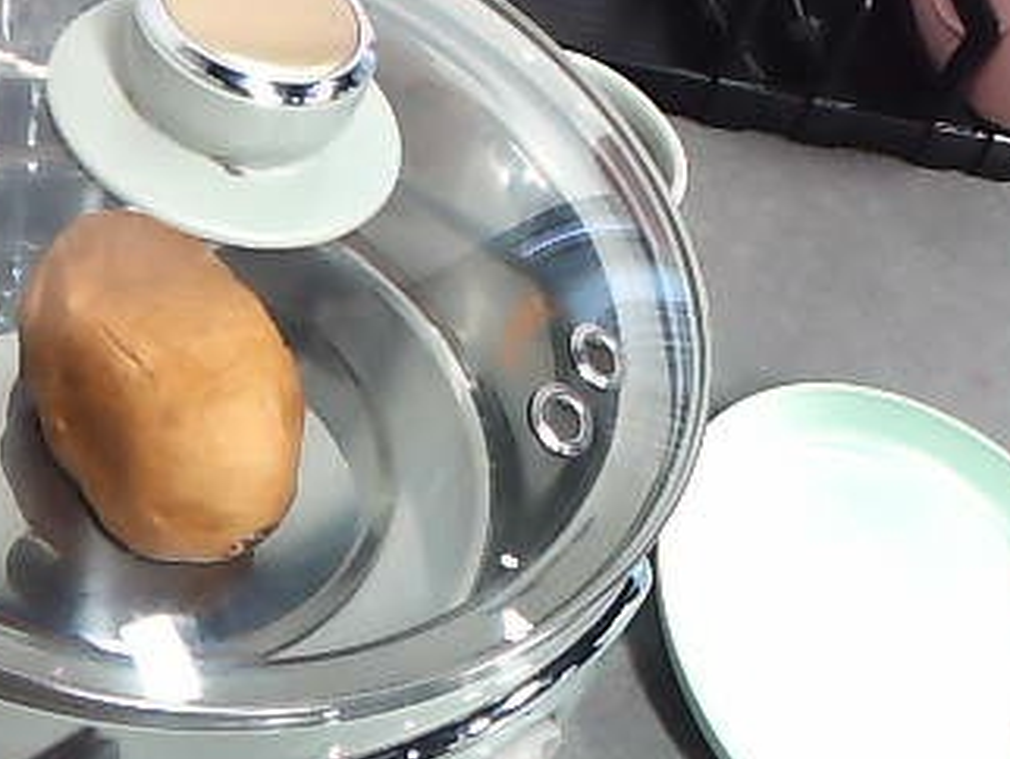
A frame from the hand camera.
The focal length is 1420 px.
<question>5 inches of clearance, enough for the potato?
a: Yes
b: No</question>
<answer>a</answer>
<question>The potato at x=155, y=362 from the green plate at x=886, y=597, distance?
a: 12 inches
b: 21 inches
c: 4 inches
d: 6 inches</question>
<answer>a</answer>
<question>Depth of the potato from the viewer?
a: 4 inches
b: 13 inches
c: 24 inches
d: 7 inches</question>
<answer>b</answer>
